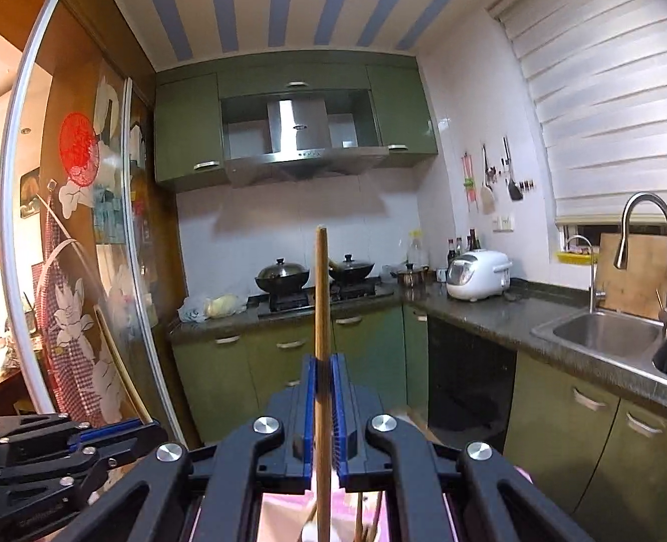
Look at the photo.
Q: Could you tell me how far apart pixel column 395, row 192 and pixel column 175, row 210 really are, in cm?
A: Approximately 159.4 cm
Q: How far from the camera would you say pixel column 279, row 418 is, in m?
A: Approximately 0.080 m
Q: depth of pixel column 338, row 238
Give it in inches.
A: Approximately 85.3 in
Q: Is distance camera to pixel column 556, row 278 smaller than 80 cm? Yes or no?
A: No
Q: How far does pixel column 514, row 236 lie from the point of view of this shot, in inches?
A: Approximately 56.8 in
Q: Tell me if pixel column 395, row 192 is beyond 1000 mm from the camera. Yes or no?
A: Yes
